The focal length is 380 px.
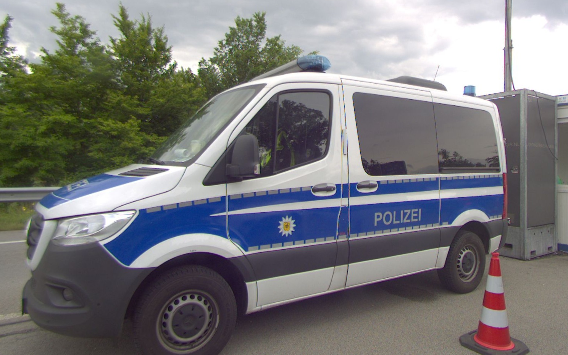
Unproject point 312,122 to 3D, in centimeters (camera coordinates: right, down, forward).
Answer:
(28, -51, 363)

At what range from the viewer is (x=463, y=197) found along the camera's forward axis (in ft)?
13.9

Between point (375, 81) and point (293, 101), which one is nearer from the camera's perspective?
point (375, 81)

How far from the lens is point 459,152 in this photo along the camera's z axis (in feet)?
13.9

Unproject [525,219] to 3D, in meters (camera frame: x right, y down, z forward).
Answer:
(4.04, 0.68, 6.01)

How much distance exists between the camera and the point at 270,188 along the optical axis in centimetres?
302

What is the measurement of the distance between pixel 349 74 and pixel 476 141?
200 centimetres

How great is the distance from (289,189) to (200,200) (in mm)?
747

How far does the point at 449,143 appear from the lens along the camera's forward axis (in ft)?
13.6

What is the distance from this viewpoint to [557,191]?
6537mm

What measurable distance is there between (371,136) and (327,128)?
1.44 ft

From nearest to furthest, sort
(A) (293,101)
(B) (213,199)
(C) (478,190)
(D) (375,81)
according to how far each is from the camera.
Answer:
(B) (213,199), (D) (375,81), (C) (478,190), (A) (293,101)

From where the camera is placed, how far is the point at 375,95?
3.61 metres

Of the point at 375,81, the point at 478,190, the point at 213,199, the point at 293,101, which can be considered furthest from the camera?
the point at 293,101

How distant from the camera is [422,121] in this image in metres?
3.97

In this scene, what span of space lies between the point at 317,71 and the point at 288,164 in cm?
131

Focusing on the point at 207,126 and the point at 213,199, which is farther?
the point at 207,126

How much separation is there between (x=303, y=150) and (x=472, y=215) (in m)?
2.25

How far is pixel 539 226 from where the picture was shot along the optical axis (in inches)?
241

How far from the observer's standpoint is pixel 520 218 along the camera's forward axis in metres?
5.92

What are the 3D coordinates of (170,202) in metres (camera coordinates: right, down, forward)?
(-0.76, 0.16, 2.63)

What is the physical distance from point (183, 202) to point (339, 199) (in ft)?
4.56

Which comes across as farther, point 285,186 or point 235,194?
point 285,186
